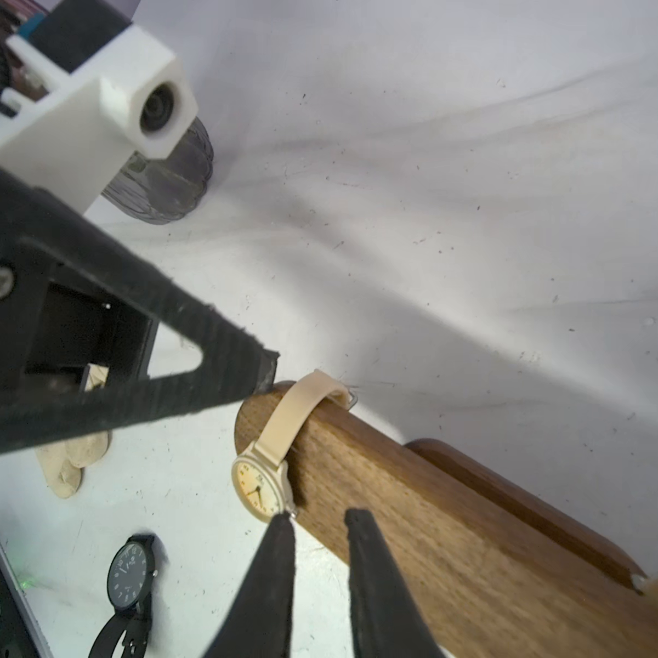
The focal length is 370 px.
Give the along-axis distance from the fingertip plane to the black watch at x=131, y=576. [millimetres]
103 mm
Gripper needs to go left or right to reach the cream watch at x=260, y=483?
Left
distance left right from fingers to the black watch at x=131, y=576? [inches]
Left by 5.5 in
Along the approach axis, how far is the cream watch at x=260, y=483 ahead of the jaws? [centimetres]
4.9 cm
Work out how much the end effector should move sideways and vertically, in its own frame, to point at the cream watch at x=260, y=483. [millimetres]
Left by 25 mm, down by 40 mm
